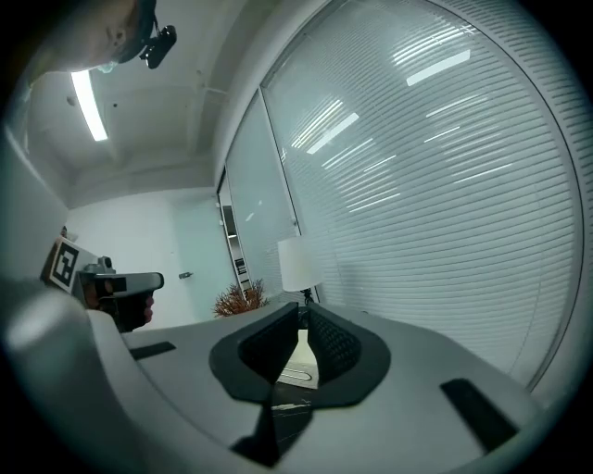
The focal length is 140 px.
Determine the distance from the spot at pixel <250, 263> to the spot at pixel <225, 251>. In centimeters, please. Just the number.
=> 115.3
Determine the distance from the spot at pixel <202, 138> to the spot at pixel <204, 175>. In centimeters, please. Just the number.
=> 74.7
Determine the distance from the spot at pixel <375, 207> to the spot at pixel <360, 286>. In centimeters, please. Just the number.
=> 31.6
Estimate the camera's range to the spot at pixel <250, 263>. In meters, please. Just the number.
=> 1.432
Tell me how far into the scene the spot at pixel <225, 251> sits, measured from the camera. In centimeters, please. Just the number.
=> 228.1
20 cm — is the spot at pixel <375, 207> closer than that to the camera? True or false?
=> false
